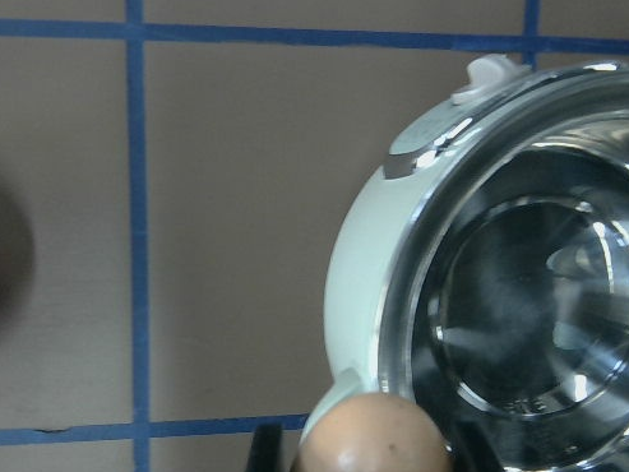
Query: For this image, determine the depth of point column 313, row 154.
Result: 36.3 cm
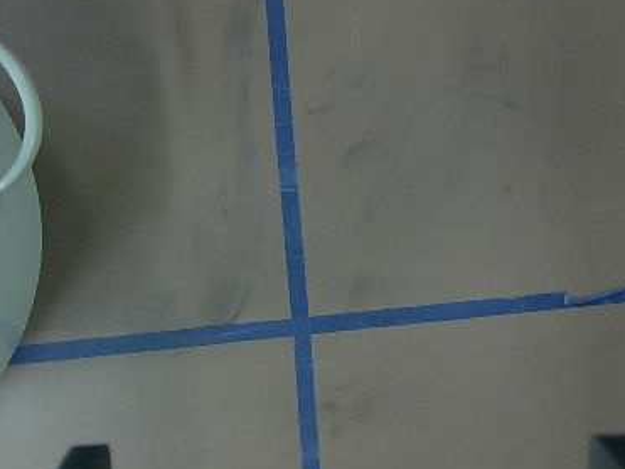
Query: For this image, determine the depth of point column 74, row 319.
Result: 42.7 cm
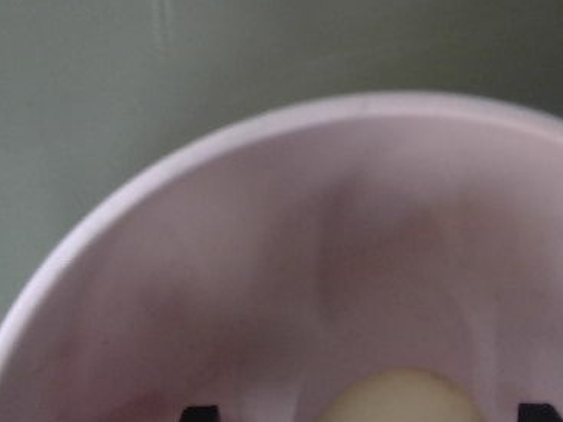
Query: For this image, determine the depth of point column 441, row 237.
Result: 14.6 cm
